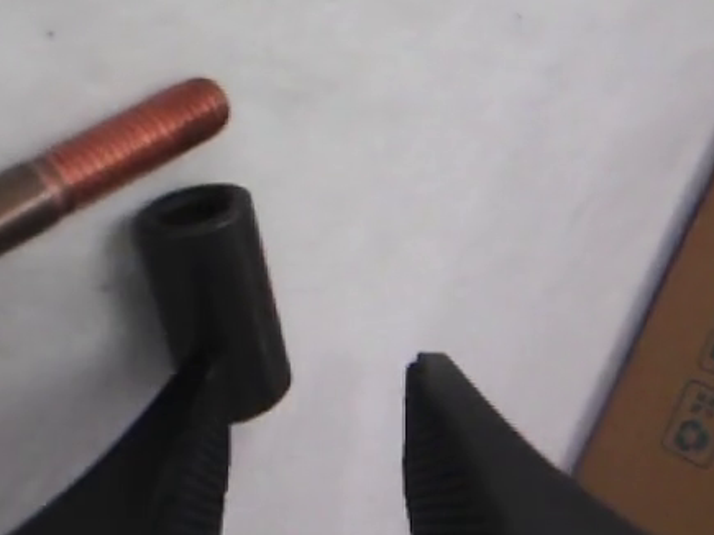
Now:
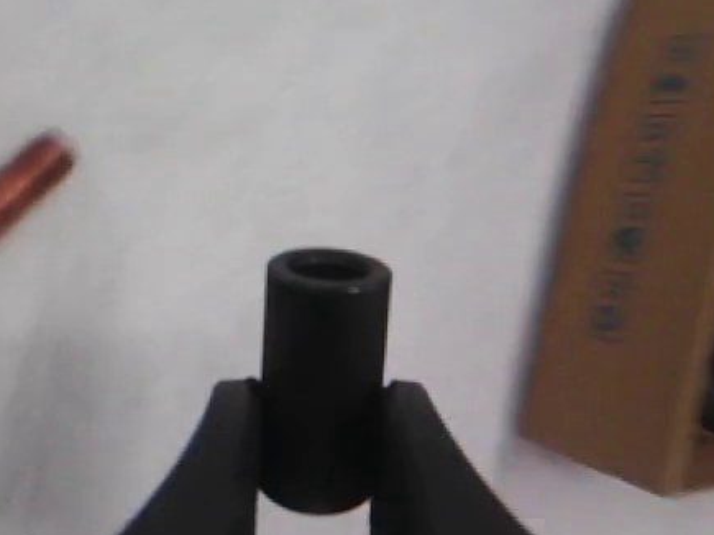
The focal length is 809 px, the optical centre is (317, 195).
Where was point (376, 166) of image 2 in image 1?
[461, 201]
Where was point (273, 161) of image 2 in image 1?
[366, 174]
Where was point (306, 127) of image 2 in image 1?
[406, 143]
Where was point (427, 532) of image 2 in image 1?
on the gripper
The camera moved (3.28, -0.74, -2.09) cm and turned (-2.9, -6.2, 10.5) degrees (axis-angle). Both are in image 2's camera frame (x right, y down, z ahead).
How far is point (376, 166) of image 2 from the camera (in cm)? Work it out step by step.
Match in image 1: (461, 201)
Lens distortion: small
With the camera's turn undone = (461, 201) rotated by (2.9, 6.2, -10.5) degrees = (548, 125)
Parallax in x = 548 - 376 = 172 px
Pixels from centre = 548 - 317 = 231 px
Depth = (focal length * move right - pixels from centre * move ahead) / parallax = (809 * 3.28 - 231 * (-2.09)) / 172 = (2653.52 - (-482.79)) / 172 = 3136.31 / 172 = 18.2 cm
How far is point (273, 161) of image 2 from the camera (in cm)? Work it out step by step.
Match in image 1: (366, 174)
Lens distortion: small
With the camera's turn undone = (366, 174) rotated by (2.9, 6.2, -10.5) degrees = (446, 116)
Parallax in x = 446 - 273 = 173 px
Pixels from centre = 446 - 317 = 129 px
Depth = (focal length * move right - pixels from centre * move ahead) / parallax = (809 * 3.28 - 129 * (-2.09)) / 173 = (2653.52 - (-269.61)) / 173 = 2923.13 / 173 = 16.9 cm
